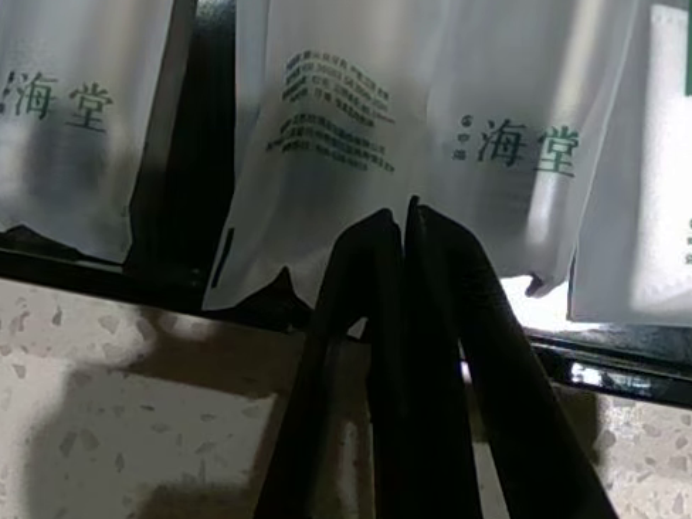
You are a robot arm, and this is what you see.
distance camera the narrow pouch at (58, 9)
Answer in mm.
179
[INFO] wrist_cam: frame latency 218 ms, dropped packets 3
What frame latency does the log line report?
218 ms
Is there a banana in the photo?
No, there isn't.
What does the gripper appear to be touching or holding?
Its tips are at the lower part of a whitish translucent packet with green printing.
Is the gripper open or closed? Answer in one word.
Closed
